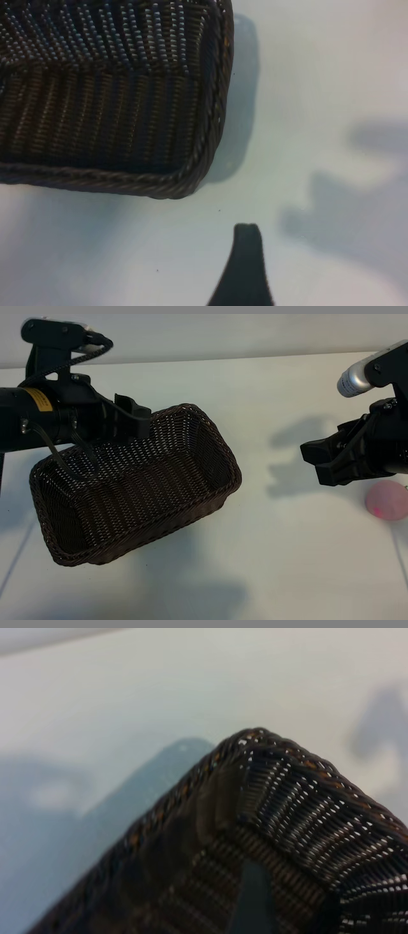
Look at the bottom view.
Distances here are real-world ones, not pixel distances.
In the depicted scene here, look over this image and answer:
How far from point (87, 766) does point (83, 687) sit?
0.286 ft

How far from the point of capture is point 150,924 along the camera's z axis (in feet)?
0.847

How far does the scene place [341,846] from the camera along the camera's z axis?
0.268 metres

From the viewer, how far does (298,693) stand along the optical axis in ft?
1.224

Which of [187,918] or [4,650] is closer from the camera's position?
[187,918]

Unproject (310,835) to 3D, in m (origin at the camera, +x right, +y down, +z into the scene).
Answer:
(0.087, 0.053, 0.279)

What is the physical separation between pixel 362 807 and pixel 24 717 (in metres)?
0.300

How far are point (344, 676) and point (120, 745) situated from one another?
271mm

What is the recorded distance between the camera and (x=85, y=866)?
0.270 meters

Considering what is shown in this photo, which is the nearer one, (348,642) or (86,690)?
(86,690)

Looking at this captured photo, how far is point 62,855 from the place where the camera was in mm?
270

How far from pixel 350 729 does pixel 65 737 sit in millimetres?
297

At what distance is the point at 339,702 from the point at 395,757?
3.37 inches

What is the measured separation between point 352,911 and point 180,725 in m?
0.228

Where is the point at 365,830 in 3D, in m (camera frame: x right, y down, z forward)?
(0.117, 0.043, 0.248)

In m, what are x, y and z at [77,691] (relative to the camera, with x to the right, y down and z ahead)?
(-0.129, -0.080, 0.327)

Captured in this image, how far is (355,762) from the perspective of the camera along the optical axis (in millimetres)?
353

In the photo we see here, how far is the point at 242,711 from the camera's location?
1.152 feet

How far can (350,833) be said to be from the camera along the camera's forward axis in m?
0.256

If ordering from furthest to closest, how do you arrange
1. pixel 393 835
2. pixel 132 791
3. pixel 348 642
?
pixel 348 642 → pixel 132 791 → pixel 393 835

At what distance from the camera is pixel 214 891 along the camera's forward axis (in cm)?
27.6

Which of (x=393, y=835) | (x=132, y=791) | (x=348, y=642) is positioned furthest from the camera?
(x=348, y=642)

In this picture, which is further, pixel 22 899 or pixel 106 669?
pixel 106 669
